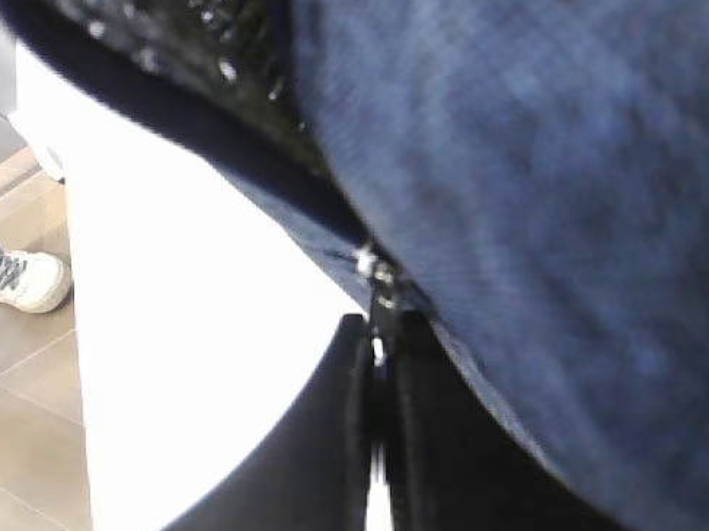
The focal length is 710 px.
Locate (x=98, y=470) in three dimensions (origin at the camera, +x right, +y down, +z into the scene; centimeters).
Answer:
(-8.3, 6.6, 24.4)

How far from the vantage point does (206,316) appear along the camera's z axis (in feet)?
0.834

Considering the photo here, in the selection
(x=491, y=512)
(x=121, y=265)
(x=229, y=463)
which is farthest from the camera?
(x=121, y=265)

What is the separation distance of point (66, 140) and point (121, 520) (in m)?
0.195

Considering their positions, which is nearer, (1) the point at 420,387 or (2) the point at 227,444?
(1) the point at 420,387

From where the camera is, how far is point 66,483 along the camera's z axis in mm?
1347

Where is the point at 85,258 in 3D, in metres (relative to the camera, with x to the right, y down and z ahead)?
(-0.110, -0.003, 0.300)

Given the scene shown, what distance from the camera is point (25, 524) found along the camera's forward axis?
4.424ft

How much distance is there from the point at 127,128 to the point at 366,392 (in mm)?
271

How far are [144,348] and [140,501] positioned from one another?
0.053 meters

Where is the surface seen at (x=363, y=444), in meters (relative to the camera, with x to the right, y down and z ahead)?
(0.001, 0.020, 0.083)

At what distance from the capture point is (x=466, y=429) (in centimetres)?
8.3

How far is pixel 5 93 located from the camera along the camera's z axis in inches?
70.11

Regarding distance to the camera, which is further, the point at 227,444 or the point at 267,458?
the point at 227,444

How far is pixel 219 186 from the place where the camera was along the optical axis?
283 millimetres

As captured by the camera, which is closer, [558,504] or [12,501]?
[558,504]

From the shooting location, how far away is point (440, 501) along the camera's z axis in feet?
0.229

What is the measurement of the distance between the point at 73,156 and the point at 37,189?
66.15 inches

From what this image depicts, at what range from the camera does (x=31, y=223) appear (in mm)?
1808

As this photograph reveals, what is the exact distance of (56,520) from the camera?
1.319 meters

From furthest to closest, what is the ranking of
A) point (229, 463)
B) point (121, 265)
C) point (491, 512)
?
point (121, 265) → point (229, 463) → point (491, 512)

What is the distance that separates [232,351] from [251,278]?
0.087 feet

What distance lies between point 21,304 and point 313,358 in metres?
1.533
